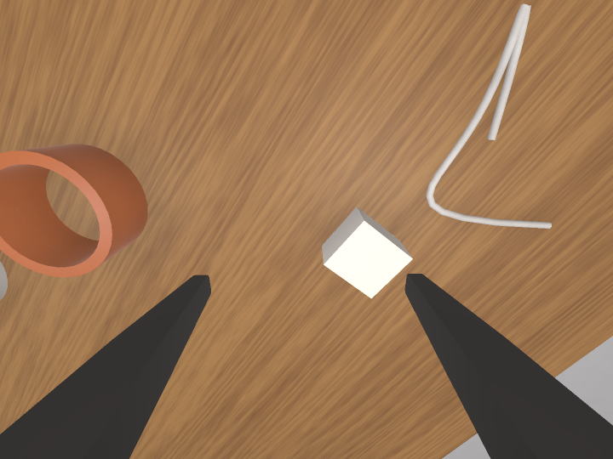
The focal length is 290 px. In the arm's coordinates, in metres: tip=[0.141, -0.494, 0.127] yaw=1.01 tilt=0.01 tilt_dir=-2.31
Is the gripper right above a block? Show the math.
Block: pixel (364, 253)
Going straight down, the gripper lands at: (308, 196)
Gap right in the picture ~ 0.043 m
Gap up in the picture ~ -0.035 m
Picture right, in the arm's axes = (cos(yaw), sin(yaw)) = (cos(1.01), sin(1.01)) = (0.532, 0.847)
Picture up, in the arm's axes = (-sin(yaw), cos(yaw)) = (-0.847, 0.532)
Move = gap right * picture right + gap up * picture up = 0.043 * (0.532, 0.847) + (-0.035) * (-0.847, 0.532) = (0.053, 0.018) m
New position = tip + move = (0.141, -0.494) + (0.053, 0.018) = (0.194, -0.476) m
Distance to move = sqrt(0.053**2 + 0.018**2) = 0.056 m
Lined up (within 0.02 m)? 0.056 >= 0.02, so no
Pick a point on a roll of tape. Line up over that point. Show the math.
Roll of tape: pixel (42, 226)
Going straight down, the gripper lands at: (308, 196)
Gap right in the picture ~ -0.218 m
Gap up in the picture ~ -0.018 m
Picture right, in the arm's axes = (cos(yaw), sin(yaw)) = (cos(1.01), sin(1.01)) = (0.532, 0.847)
Picture up, in the arm's axes = (-sin(yaw), cos(yaw)) = (-0.847, 0.532)
Move = gap right * picture right + gap up * picture up = -0.218 * (0.532, 0.847) + (-0.018) * (-0.847, 0.532) = (-0.101, -0.194) m
New position = tip + move = (0.141, -0.494) + (-0.101, -0.194) = (0.040, -0.688) m
Distance to move = sqrt((-0.101)**2 + (-0.194)**2) = 0.219 m
Already lined up (within 0.02 m)? 0.219 >= 0.02, so no
